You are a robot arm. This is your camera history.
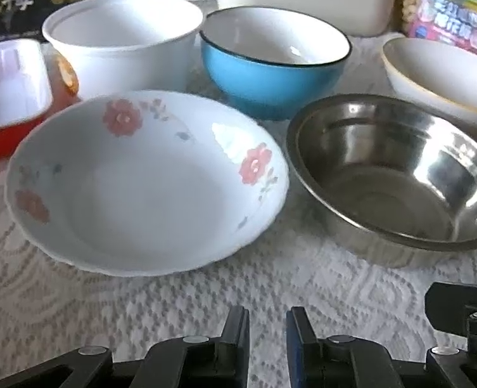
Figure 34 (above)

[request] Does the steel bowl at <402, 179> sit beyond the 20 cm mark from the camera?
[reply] Yes
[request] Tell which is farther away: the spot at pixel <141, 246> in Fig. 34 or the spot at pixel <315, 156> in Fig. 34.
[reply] The spot at pixel <315, 156> in Fig. 34
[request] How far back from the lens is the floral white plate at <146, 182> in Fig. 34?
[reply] 34.6 cm
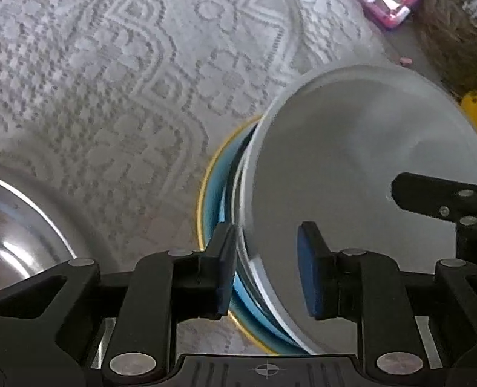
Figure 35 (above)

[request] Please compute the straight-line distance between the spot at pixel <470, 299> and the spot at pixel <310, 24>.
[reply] 35.8 cm
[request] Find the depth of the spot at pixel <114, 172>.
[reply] 28.3 cm
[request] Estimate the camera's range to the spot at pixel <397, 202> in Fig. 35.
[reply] 18.6 cm
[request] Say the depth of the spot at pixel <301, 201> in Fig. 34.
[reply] 35.5 cm
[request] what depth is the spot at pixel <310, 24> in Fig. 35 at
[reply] 38.8 cm
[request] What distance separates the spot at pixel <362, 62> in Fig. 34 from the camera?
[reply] 55.4 cm
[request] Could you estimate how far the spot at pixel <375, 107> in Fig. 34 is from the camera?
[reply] 36.7 cm
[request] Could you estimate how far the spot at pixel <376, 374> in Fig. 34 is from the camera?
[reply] 8.4 cm
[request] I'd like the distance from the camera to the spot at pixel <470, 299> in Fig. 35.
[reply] 7.6 cm
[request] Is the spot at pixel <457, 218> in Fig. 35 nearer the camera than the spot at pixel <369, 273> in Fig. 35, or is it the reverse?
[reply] The spot at pixel <369, 273> in Fig. 35
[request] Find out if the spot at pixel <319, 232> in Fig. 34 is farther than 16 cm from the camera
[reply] Yes
